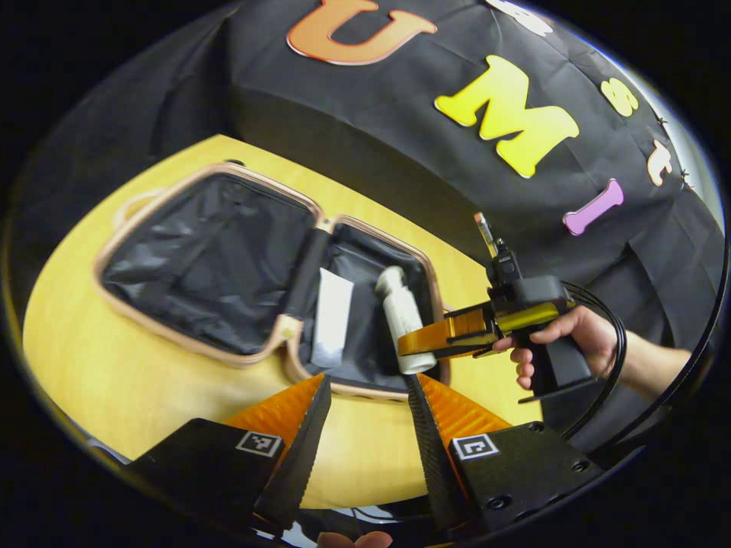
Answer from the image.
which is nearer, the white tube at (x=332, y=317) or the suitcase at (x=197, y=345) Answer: suitcase
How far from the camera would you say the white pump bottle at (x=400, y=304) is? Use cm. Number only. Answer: 35.3
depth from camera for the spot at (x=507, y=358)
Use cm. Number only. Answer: 52.1
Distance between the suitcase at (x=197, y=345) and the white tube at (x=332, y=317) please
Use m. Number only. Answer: 0.177
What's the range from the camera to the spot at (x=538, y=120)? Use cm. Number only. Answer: 35.4
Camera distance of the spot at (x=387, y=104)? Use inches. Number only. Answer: 15.6
